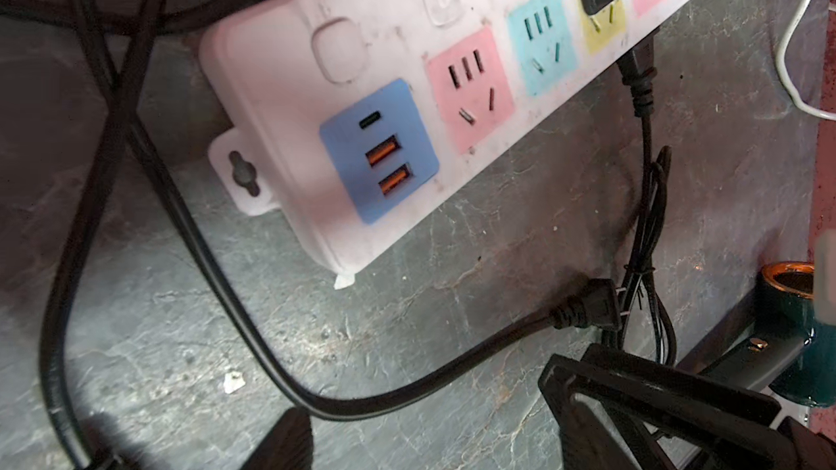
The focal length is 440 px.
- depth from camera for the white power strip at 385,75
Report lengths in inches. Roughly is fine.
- 5 in
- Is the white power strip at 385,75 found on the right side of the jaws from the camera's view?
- No
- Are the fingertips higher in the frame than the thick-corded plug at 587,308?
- No
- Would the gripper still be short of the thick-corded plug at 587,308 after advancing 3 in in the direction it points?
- Yes
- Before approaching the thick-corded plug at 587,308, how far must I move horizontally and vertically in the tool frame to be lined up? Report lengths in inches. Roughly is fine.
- 3 in to the right and 3 in down
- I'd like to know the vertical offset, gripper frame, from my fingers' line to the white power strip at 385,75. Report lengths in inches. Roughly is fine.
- 2 in up
